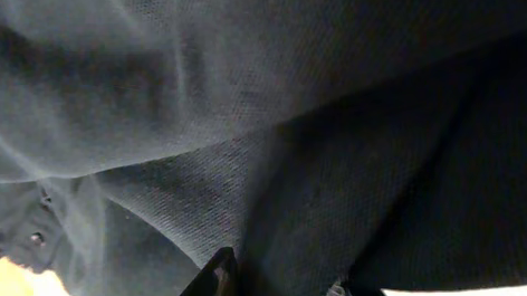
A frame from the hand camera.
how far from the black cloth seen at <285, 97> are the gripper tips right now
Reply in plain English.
Roughly 4.8 centimeters.

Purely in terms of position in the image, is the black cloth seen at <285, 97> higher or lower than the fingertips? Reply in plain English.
The black cloth seen at <285, 97> is higher in the image.

